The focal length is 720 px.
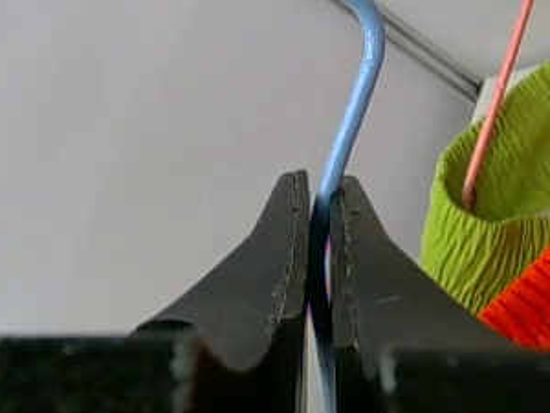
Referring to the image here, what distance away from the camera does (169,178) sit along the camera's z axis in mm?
931

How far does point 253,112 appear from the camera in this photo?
0.988 m

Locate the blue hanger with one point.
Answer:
(373, 37)

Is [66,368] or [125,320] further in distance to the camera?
[125,320]

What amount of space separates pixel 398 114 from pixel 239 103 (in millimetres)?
267

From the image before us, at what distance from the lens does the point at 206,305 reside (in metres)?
0.090

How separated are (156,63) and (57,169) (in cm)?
18.7

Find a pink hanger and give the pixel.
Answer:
[517,33]

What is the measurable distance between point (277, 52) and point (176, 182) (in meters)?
0.241

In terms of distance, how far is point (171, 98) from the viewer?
0.939m

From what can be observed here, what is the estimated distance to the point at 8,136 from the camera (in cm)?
84.9

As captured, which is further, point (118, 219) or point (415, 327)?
point (118, 219)

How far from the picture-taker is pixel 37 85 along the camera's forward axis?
2.842 ft

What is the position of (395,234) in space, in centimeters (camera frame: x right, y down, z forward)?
(18.2, 4.1, 107.8)

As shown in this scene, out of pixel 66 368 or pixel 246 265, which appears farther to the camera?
pixel 246 265

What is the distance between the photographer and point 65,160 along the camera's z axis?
876mm

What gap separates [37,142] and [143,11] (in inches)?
8.55

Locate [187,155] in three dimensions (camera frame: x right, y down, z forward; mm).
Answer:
(-112, -68, 943)

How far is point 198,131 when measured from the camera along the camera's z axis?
952 millimetres
